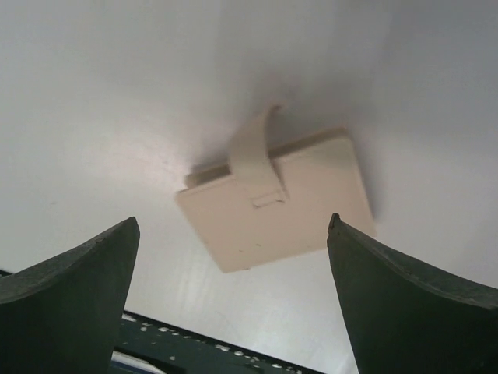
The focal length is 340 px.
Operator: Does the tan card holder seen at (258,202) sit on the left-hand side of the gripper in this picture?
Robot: No
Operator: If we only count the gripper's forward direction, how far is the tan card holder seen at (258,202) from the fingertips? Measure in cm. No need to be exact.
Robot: Approx. 4 centimeters
